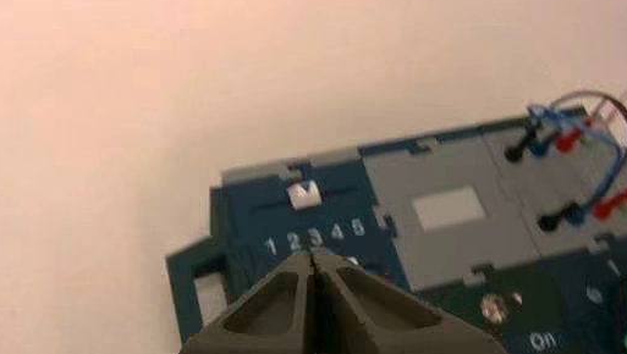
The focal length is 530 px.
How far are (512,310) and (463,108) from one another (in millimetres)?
211

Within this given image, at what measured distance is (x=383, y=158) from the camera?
384mm

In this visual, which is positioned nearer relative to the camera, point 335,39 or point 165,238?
point 165,238

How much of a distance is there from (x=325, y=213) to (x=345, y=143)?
0.417 ft

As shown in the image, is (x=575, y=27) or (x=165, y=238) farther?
(x=575, y=27)

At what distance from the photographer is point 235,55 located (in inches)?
19.35

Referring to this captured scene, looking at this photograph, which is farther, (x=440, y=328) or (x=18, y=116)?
(x=18, y=116)

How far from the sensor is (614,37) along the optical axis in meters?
0.567

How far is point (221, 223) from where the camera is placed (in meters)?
0.338

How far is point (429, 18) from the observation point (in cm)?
54.1

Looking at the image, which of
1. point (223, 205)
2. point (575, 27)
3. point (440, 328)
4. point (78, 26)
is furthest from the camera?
point (575, 27)

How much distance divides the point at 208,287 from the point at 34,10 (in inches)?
13.10

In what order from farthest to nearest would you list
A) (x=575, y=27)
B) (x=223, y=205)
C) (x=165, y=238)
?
1. (x=575, y=27)
2. (x=165, y=238)
3. (x=223, y=205)

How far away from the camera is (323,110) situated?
18.81 inches

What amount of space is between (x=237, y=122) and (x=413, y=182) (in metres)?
0.168

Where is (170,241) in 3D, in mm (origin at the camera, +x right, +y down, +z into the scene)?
(-113, 50, 409)

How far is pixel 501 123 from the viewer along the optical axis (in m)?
0.416

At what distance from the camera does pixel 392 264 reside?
349 mm

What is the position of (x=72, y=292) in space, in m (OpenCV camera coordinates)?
(-0.178, 0.086, 0.379)

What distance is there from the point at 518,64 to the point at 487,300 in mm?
277

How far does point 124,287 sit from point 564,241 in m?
0.318

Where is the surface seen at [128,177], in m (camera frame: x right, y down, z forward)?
(-0.152, 0.001, 0.426)

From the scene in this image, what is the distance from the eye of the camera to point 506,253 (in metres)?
0.367
